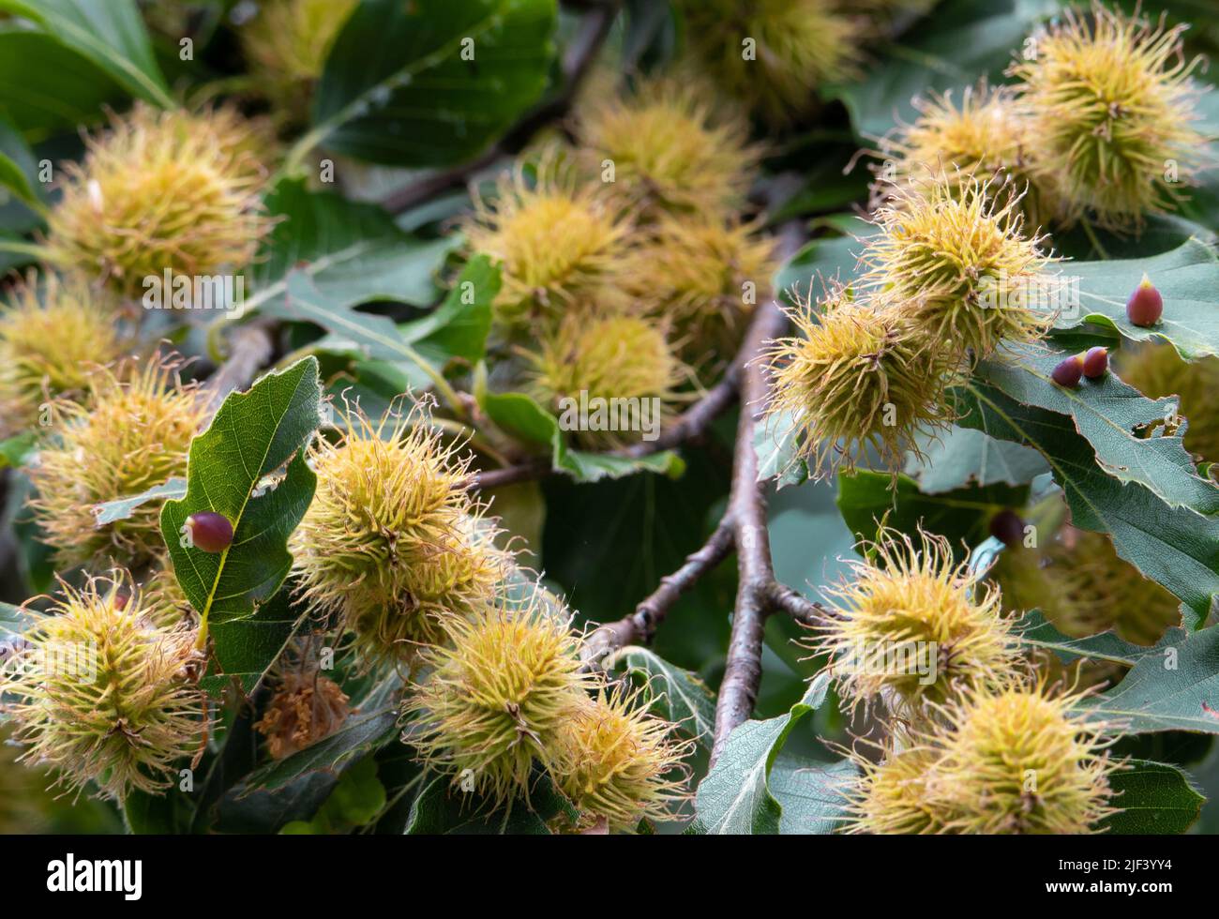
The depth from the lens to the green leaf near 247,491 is 23 centimeters.
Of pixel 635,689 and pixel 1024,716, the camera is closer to pixel 1024,716.
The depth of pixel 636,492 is 32 centimeters.
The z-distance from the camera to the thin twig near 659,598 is 26 centimeters.
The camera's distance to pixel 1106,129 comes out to 26 centimeters.
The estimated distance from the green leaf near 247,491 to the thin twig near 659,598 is 6 centimeters.
